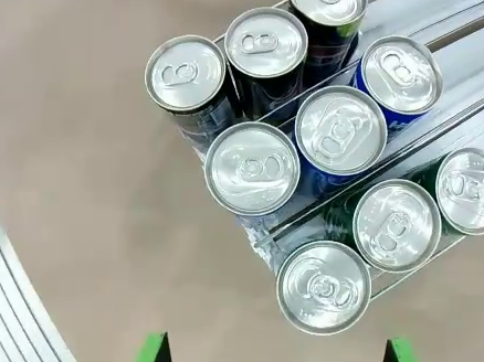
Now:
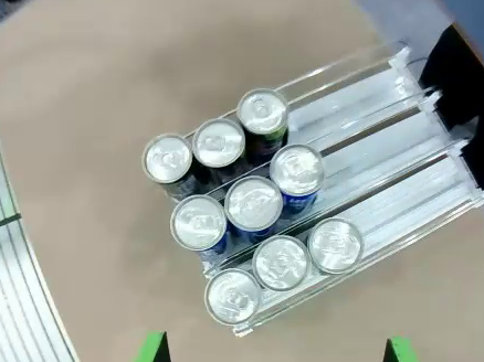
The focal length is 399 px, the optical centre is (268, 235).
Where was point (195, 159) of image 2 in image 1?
[230, 69]
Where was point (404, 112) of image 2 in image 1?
[480, 19]
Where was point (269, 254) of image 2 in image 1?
[376, 211]
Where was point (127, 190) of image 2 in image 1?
[126, 139]
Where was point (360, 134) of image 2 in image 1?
[434, 44]
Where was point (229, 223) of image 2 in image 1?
[303, 165]
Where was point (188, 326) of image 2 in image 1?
[231, 319]
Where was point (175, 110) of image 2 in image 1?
[182, 27]
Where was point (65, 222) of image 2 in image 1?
[46, 194]
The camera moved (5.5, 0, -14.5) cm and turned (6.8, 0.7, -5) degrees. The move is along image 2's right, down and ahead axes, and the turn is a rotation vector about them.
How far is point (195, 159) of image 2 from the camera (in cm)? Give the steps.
In image 1: (230, 69)
Lens distortion: too large to triangulate
Depth by eye: about 39.6 cm
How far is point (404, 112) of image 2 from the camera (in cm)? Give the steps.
In image 1: (480, 19)
Lens distortion: too large to triangulate
Depth by eye: about 51.8 cm
